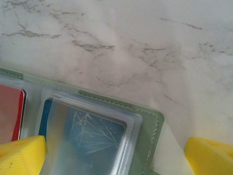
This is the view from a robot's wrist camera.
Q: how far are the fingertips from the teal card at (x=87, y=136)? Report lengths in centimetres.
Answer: My estimate: 2.0 centimetres.
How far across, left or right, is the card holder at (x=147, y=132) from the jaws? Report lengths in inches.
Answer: 0.8 inches right.
